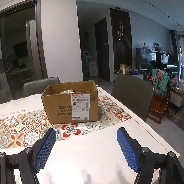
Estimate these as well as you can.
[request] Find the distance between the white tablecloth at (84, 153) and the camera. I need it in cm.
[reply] 31.7
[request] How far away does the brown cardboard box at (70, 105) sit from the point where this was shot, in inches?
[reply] 16.3
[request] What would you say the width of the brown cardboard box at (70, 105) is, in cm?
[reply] 23.3
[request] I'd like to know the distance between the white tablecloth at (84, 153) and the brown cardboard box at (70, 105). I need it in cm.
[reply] 19.7
